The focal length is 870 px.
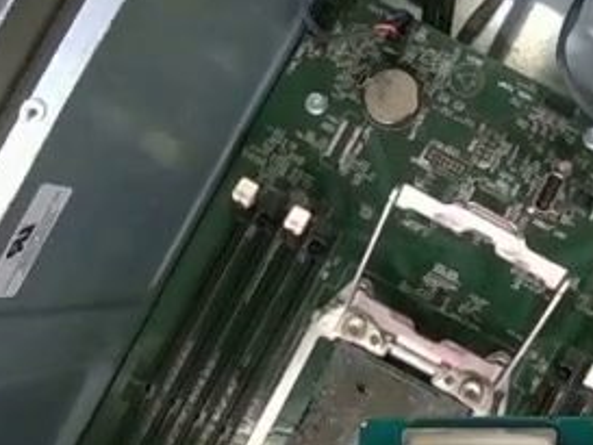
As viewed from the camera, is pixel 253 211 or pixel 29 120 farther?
pixel 253 211

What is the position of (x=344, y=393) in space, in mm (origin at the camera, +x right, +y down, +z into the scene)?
(17, 60, 306)

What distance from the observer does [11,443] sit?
0.921 ft

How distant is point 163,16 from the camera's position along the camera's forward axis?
0.215m

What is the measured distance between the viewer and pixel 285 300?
0.312m

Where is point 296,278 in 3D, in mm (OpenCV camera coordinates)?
(1, 20, 312)

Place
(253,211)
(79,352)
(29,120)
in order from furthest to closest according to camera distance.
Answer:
(253,211)
(79,352)
(29,120)

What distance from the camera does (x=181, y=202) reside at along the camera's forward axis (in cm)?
30.2

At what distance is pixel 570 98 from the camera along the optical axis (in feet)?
0.981

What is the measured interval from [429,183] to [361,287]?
44 mm

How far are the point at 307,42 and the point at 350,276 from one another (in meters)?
0.087

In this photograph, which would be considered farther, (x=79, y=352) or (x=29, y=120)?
(x=79, y=352)

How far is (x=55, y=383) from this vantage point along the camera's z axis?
0.281 m

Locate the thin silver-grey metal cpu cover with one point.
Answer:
(487, 235)

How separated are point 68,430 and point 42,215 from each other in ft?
0.431

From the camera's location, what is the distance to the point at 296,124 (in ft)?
1.040

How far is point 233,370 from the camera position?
31.5 cm

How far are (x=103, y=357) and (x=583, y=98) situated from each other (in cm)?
18.8
